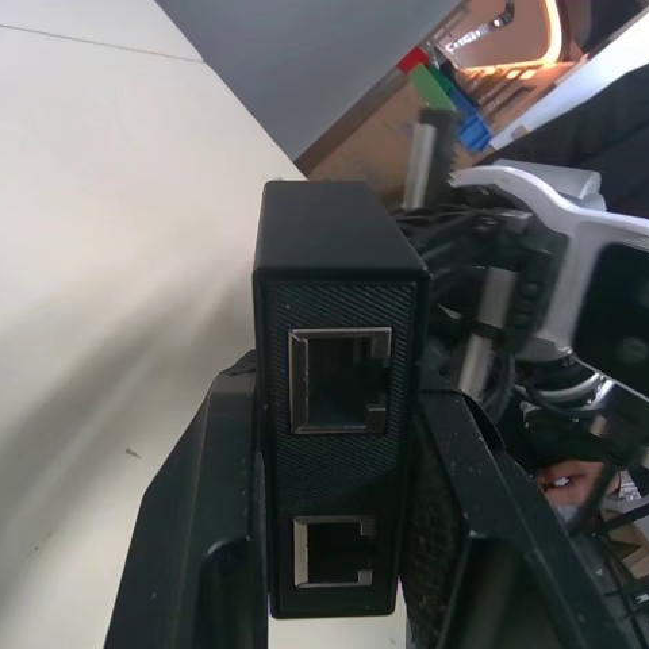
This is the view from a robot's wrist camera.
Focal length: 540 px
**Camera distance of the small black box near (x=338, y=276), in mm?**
65 mm

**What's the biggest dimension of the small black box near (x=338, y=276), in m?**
0.073 m

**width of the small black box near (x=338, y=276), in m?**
0.021 m

